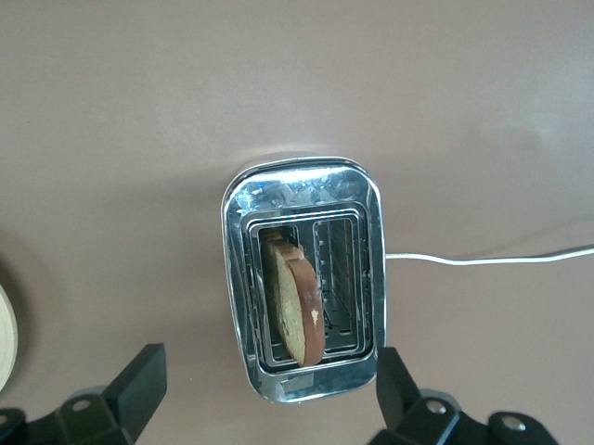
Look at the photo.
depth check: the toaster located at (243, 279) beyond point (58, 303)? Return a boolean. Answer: false
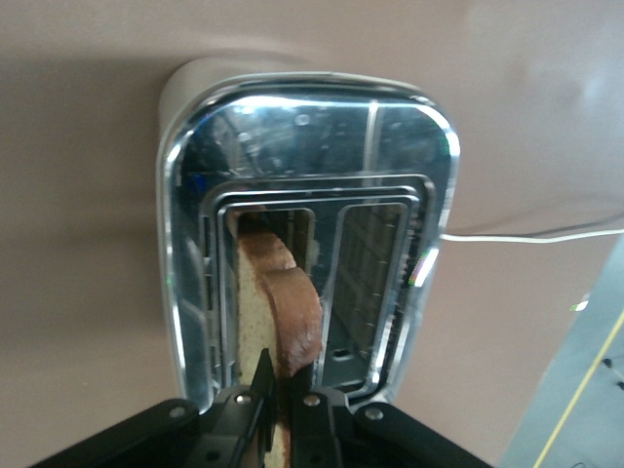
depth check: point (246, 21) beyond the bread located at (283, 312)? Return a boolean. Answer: true
